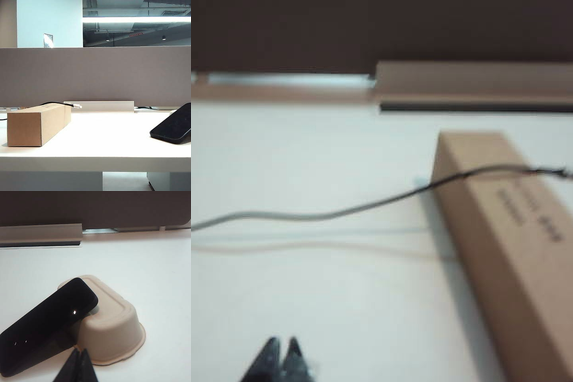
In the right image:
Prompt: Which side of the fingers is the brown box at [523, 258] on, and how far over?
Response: Estimate: 13.5cm right.

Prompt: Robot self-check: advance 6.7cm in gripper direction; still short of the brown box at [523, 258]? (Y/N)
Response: Y

